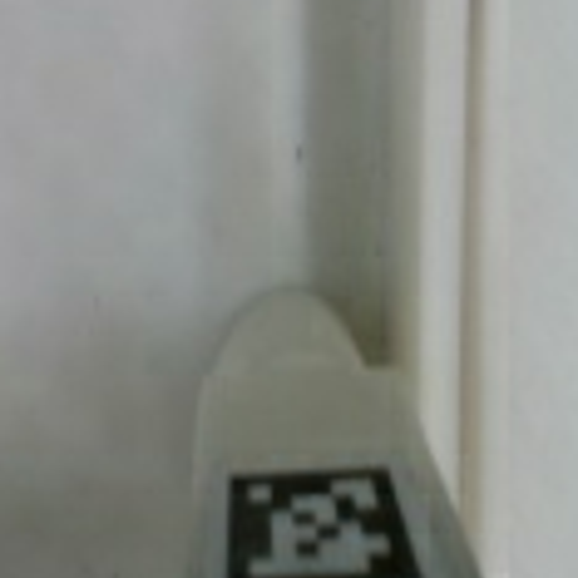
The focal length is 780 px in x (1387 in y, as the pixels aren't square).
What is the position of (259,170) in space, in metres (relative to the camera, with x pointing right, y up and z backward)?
(-0.005, 0.012, -0.139)

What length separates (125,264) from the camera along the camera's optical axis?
0.139 m

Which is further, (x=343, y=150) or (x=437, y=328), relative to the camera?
(x=343, y=150)

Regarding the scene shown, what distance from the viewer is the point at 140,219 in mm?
138

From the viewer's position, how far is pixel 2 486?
0.141 metres

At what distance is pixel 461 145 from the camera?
117 millimetres

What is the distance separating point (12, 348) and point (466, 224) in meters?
0.080

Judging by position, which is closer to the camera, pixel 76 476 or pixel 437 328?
pixel 437 328

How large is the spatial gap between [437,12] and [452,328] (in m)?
0.027

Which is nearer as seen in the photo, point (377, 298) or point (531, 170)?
point (531, 170)

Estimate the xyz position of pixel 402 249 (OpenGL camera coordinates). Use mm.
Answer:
(19, 4, -131)

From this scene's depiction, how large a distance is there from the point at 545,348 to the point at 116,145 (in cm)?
7.4

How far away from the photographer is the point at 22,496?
0.142 meters

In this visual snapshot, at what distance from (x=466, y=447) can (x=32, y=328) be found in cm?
7.6

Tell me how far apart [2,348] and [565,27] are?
9.9 centimetres

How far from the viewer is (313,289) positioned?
143mm

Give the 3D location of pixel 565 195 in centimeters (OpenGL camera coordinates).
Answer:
(4.2, 0.8, -11.9)

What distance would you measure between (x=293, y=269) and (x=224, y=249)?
13 millimetres

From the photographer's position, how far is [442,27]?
11.4 cm

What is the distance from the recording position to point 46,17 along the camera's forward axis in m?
0.132

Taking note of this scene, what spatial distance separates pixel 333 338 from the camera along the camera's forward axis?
136 millimetres
